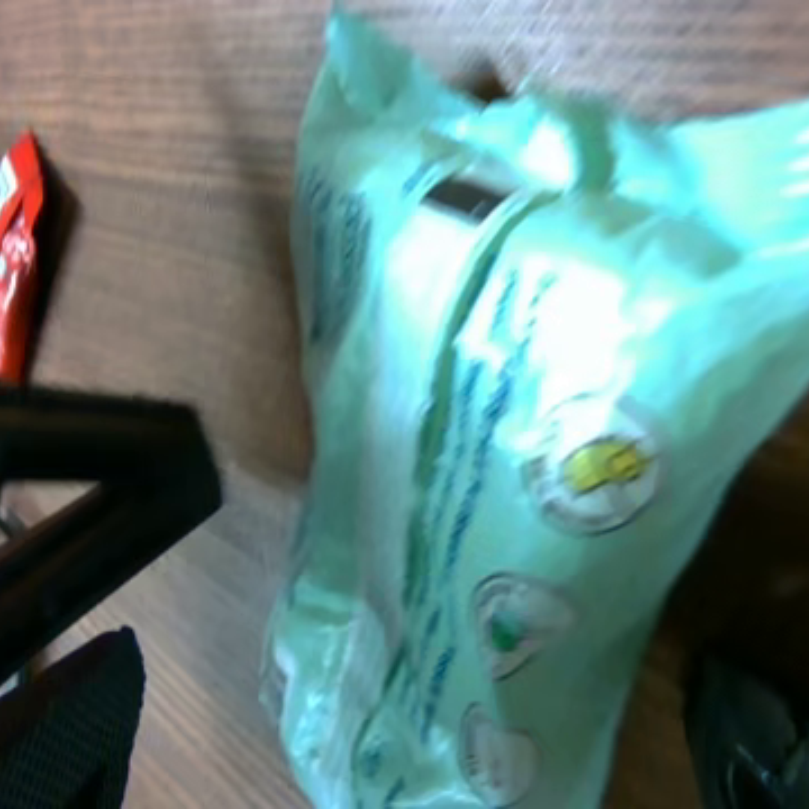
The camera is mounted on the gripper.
Q1. gripper has to go right for the pale green packet near x=592, y=279?
A1. Yep.

Q2. What advance is still needed to bring the fingertips level with the red packet near x=7, y=273 in centimetres? Roughly is fine. Digits only.
A2. 13

Q3. How far apart sideways are the gripper tips and the red packet near x=7, y=273, and in what direction in centimetres? Roughly is fine. Digits only. Use signs: + is right.
A3. -11

Q4. How much do I need to move up or down, in my own frame, to center the gripper on the red packet near x=7, y=273 in centimetres? Roughly is fine. Digits only. Use signs: + is up.
A4. +2

Q5. Up or down from the gripper's aim in the wrist cam: how far to the pale green packet near x=592, y=279 in centimetres? Roughly is fine. Digits only. Use signs: + is up.
A5. +5

